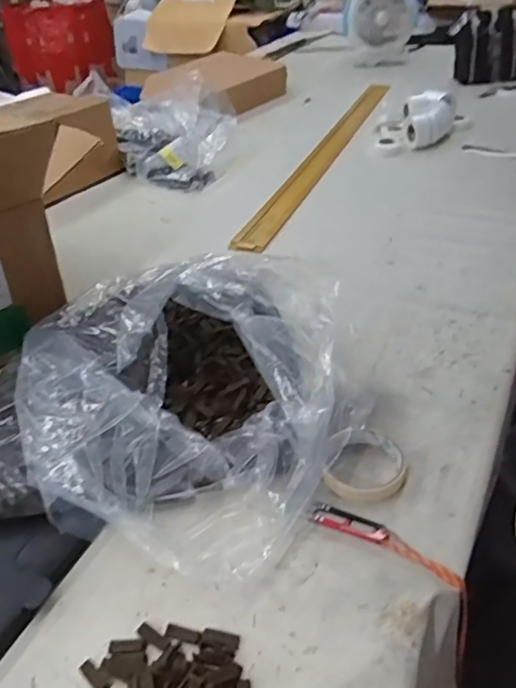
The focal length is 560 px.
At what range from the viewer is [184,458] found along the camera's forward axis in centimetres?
54.3

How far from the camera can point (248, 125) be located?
1.412 metres

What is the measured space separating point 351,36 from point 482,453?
1900 millimetres

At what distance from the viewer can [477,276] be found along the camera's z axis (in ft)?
2.848

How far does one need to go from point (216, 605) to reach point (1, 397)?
298mm

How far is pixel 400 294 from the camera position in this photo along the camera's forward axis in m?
0.830

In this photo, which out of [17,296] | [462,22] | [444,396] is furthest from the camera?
[462,22]

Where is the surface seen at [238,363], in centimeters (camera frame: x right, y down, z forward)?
(-2.4, 2.4, 67.2)

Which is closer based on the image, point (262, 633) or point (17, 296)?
point (262, 633)

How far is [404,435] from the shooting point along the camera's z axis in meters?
0.606

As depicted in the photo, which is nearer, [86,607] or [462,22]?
[86,607]

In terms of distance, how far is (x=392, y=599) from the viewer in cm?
45.0

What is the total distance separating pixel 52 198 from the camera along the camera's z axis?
1.226 metres

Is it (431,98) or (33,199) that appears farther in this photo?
(431,98)

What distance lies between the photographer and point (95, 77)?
1377 millimetres

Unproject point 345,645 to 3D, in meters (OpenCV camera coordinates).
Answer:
(0.068, 0.234, 0.424)

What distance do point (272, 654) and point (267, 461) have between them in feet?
0.568

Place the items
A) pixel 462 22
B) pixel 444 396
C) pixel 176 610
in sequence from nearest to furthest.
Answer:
pixel 176 610 < pixel 444 396 < pixel 462 22

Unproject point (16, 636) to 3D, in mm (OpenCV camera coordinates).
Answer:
(-192, 233, 440)

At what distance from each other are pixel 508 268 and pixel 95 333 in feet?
2.087

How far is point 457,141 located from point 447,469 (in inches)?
39.29

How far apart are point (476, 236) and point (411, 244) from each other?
0.116 metres

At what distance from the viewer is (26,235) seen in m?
0.711
